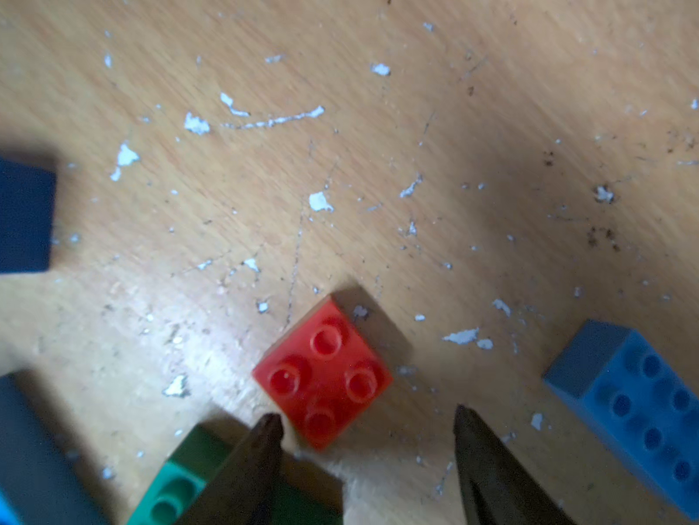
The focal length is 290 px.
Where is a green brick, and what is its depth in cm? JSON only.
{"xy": [177, 482], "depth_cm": 8.6}
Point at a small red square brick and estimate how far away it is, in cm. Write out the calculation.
Pixel: (322, 372)
Edges: (281, 412), (363, 338)
Apparent size = sqrt((363 - 281)**2 + (412 - 338)**2) = 110 px
Actual size ~ 3.3 cm
Distance = focal length * actual size / apparent size = 290 * 3.3 / 110 = 8.7 cm
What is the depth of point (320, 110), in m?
0.108
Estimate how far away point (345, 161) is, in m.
0.109
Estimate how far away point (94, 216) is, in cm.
10.0
